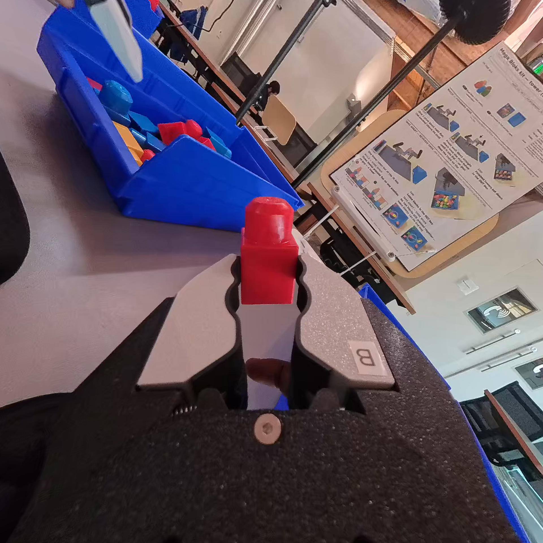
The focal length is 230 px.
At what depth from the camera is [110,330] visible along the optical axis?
0.149 m

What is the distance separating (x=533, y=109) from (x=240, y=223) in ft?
2.120

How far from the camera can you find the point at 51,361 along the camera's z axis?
12.0 centimetres

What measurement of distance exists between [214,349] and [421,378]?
61 millimetres

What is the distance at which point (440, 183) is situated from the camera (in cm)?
48.4

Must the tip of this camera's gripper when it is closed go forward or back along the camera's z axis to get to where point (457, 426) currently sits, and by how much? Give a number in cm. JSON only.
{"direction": "back", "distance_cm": 9.0}

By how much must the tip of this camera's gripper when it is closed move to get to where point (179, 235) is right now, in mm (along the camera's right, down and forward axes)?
(-104, -33, 119)

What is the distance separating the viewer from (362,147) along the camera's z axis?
1.720 ft

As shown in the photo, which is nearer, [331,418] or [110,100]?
[331,418]

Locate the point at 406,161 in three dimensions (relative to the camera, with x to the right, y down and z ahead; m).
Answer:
(0.296, -0.242, 0.500)

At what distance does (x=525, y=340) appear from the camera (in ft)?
12.026

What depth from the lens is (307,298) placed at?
0.094 metres

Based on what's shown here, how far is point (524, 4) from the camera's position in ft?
7.000

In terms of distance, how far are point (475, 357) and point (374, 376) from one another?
17.892 feet

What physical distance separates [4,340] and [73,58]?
30.0cm

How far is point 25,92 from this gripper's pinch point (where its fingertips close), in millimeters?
298

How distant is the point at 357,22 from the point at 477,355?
20.222 ft

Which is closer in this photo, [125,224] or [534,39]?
[125,224]

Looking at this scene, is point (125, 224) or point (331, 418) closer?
point (331, 418)

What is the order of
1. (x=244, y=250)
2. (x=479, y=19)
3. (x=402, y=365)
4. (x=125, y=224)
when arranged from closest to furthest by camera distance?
(x=402, y=365)
(x=244, y=250)
(x=125, y=224)
(x=479, y=19)

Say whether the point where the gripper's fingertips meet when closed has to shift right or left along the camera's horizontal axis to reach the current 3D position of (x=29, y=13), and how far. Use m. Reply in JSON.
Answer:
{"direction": "left", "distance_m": 0.332}

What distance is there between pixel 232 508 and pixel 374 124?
2.161 ft

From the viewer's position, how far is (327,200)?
5.996 ft

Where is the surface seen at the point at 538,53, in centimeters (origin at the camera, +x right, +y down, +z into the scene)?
(253.4, -207.0, 215.9)

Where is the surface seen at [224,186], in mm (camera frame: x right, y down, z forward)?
(-51, -92, 246)

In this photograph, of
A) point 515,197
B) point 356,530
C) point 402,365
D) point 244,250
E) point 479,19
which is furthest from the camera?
point 479,19

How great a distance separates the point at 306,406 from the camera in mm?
139
